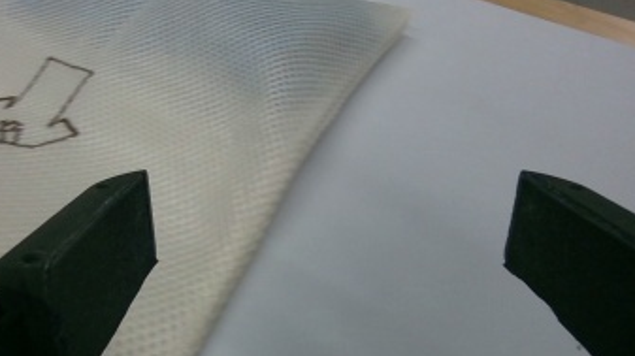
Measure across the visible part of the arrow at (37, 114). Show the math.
True size ≈ 5.8 cm
Opposite edges: (0, 142), (91, 75)
Size in pixels = √((91 − 0)² + (142 − 75)²) = 113 px
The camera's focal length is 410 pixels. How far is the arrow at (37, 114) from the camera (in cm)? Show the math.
Depth = focal length × true size ÷ size in pixels = 410 × 5.8 ÷ 113 = 21.0 cm
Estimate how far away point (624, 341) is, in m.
0.067
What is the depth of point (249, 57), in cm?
21.9
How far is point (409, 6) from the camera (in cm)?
33.2
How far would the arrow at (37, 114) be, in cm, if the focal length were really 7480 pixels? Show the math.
Depth = focal length × true size ÷ size in pixels = 7480 × 5.8 ÷ 113 = 383.9 cm
